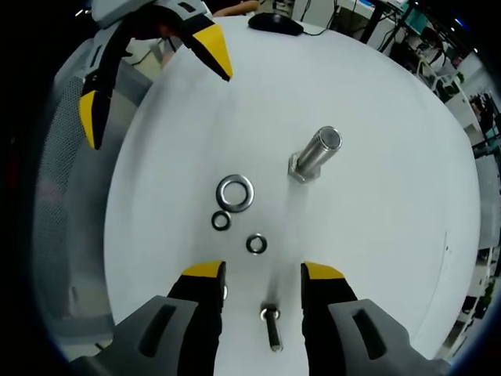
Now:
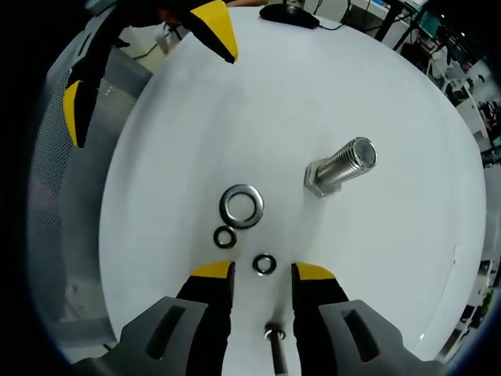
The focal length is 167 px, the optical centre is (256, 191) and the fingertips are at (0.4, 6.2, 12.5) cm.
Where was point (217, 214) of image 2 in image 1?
[214, 200]
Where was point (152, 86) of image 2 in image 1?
[153, 95]
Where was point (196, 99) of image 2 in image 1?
[194, 106]
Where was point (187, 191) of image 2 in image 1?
[188, 183]
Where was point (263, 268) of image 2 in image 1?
[255, 247]
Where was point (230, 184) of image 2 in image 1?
[225, 174]
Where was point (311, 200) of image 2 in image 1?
[294, 186]
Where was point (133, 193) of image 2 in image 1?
[139, 189]
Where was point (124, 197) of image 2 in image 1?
[130, 194]
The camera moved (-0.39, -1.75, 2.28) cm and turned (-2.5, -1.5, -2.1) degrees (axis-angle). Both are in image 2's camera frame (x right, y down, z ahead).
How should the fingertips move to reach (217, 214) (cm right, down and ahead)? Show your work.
Same point in image 1: (214, 200)
Lens distortion: small
With the camera's turn undone = (214, 200) rotated by (2.5, 1.5, 2.1) degrees = (219, 191)
Shift in y = 191 - 214 = -23 px
Pixels from centre = 191 - 191 = 0 px
Depth = (focal length * move down - pixels from centre * move ahead) / shift = (167 * (-1.75) - 0 * 2.28) / (-23) = (-292.25 - 0) / (-23) = -292.25 / (-23) = 12.7 cm
Right of the camera = (x - centre x) * depth / focal length = (217 - 256) * 12.7 / 167 = -3.0 cm
Down from the camera = (y - centre y) * depth / focal length = (214 - 191) * 12.7 / 167 = 1.7 cm
Offset = (right, down, depth) - fingertips = (-3.0, 1.7, 12.7) - (0.4, 6.2, 12.5) = (-3.4, -4.5, 0.2) cm
Would the fingertips close on that exact spot? no
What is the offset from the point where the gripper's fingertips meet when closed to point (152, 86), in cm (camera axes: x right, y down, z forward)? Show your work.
Same point in image 1: (153, 95)
Lens distortion: too large to triangulate
Estimated depth: about 15.6 cm
Right of the camera: about -13.9 cm
Down from the camera: about -14.0 cm
Offset = (right, down, depth) - fingertips = (-13.9, -14.0, 15.6) - (0.4, 6.2, 12.5) = (-14.3, -20.2, 3.1) cm
Would the fingertips close on that exact spot? no
